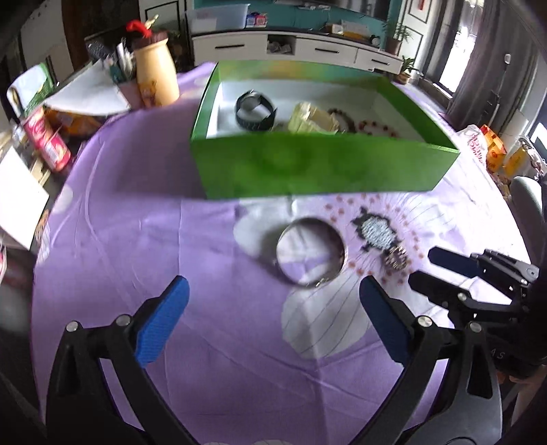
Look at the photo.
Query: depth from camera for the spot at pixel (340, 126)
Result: 27 cm
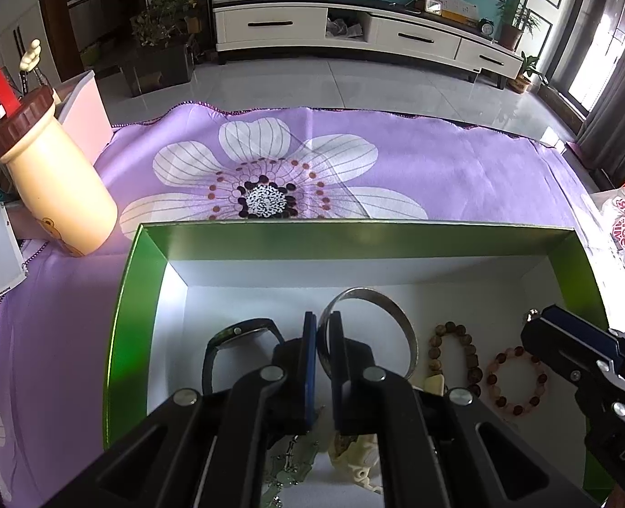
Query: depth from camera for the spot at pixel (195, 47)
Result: 117 cm
